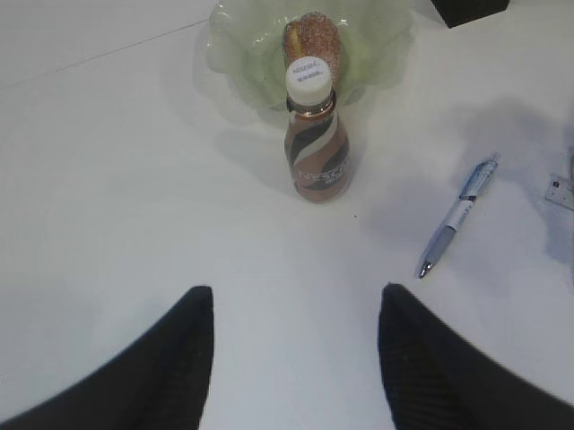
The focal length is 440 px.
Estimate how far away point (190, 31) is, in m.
0.559
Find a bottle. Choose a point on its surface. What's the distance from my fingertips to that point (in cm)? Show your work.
Where the fingertips would meet: at (296, 316), depth: about 12.0 cm
Bottle: at (316, 139), depth: about 34.5 cm
Forward = object depth - fingertip depth = 34.5 - 12.0 = 22.5 cm
Right of the fingertips: about 2.0 cm
Down from the fingertips: about -8.0 cm
Total distance = sqrt(forward^2 + right^2 + down^2) = sqrt(22.5^2 + 2.0^2 + (-8.0)^2) = 24.0 cm
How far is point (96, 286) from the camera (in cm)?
43.4
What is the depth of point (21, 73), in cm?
56.6
